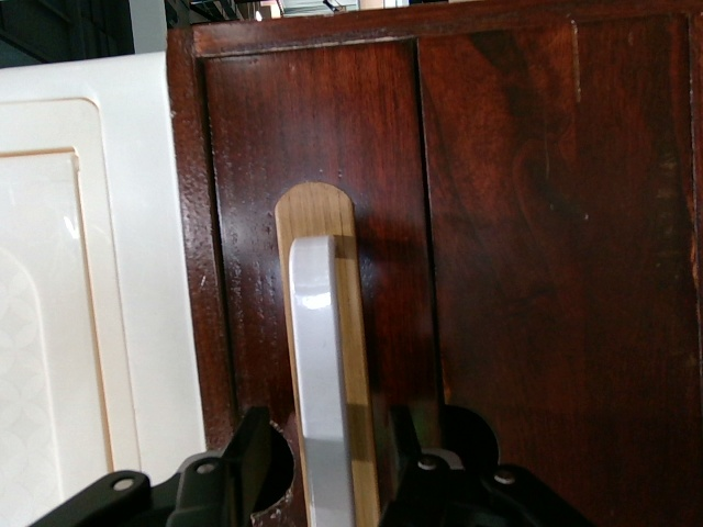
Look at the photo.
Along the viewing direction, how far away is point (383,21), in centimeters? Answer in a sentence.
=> Along the camera's viewing axis, point (383,21) is 15.6 centimeters out.
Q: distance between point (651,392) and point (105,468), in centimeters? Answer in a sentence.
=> A straight line from point (651,392) to point (105,468) would be 22.2 centimeters long.
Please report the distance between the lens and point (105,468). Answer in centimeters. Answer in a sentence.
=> From the viewpoint of this photo, point (105,468) is 17.7 centimeters away.
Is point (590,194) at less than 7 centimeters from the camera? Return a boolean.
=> False
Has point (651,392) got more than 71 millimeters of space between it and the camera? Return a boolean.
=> True
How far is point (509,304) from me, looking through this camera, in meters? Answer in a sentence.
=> Along the camera's viewing axis, point (509,304) is 0.162 meters out.
